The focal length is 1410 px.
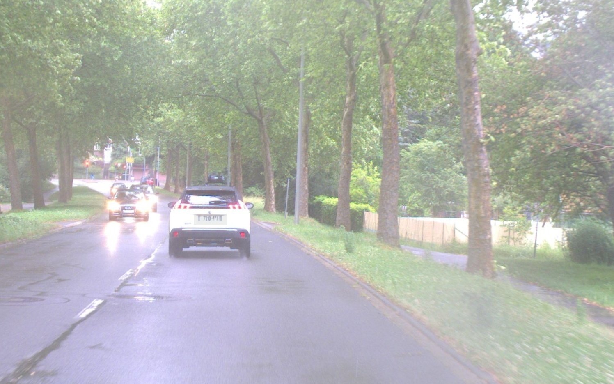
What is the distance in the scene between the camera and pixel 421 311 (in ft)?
56.7

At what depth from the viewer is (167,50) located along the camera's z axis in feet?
232

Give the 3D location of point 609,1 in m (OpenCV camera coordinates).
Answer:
(8.84, -5.52, 41.35)

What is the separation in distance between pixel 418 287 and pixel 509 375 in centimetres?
852

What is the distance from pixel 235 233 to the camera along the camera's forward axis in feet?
95.0

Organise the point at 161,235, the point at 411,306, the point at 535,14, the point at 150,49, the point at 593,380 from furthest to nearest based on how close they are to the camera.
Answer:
the point at 150,49, the point at 535,14, the point at 161,235, the point at 411,306, the point at 593,380

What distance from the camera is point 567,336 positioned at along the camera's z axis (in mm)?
14211

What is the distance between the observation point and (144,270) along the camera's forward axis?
2520 cm

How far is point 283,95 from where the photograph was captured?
6828cm

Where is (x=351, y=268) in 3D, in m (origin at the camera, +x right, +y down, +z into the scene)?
(0.85, 1.46, 27.06)

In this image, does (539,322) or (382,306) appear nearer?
(539,322)

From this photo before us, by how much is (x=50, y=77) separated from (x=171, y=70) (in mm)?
27515

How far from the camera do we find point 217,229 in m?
29.1

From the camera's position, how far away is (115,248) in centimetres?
2891

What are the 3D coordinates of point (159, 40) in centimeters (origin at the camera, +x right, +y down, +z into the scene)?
(-703, -716, 6705)

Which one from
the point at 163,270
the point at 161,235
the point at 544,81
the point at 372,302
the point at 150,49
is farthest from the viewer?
the point at 150,49

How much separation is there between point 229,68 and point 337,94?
15905 mm

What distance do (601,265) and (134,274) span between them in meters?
34.0

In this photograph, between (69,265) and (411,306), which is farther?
(69,265)

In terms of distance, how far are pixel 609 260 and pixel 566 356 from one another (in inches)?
1718

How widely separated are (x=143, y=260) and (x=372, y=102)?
3567cm

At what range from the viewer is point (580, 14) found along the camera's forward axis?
1501 inches
